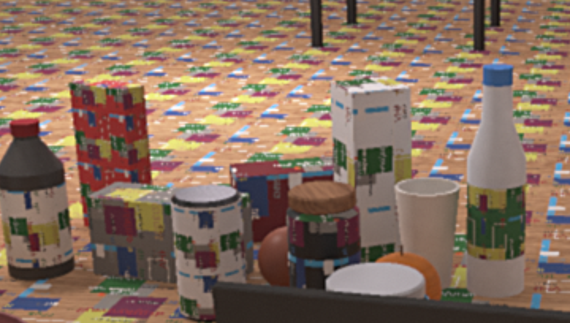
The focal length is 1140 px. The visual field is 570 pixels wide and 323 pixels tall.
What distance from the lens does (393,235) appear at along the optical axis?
3.997 ft

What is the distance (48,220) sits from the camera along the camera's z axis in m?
1.244

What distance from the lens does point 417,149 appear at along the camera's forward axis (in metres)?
1.738

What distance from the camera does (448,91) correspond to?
7.096 feet

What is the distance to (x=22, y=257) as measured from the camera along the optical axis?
1.250m

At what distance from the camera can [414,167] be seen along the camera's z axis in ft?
5.385
